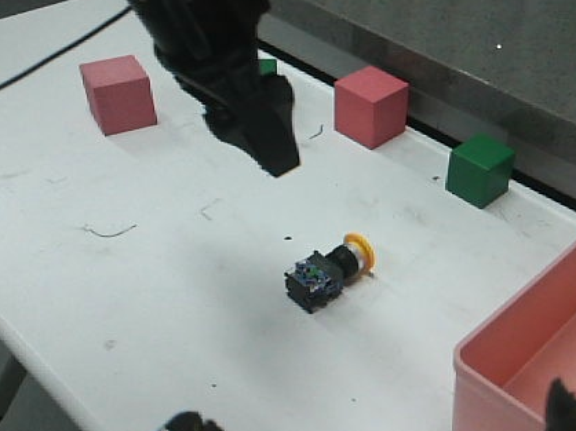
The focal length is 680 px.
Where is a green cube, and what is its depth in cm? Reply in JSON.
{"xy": [478, 170], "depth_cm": 67.0}
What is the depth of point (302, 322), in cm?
57.2
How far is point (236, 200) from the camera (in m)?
0.687
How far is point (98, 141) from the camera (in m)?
0.747
